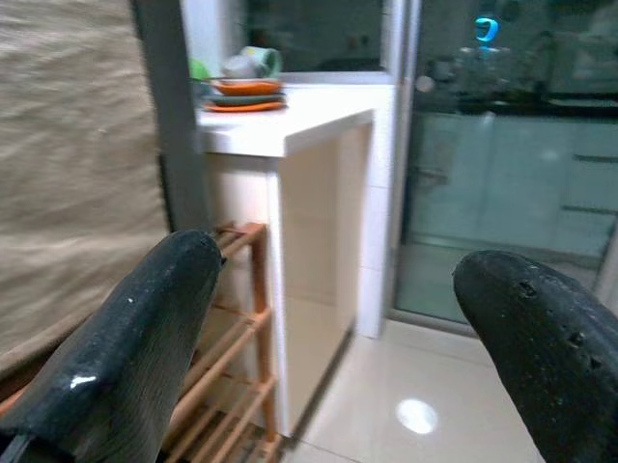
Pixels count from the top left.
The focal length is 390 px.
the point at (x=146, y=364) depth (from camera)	0.063 m
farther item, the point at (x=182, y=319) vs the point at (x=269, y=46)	The point at (x=269, y=46)
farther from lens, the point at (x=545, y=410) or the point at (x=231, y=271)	The point at (x=231, y=271)
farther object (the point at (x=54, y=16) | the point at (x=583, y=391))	The point at (x=54, y=16)
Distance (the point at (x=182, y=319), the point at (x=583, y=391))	0.071 m
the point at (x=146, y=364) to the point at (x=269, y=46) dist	1.214 m
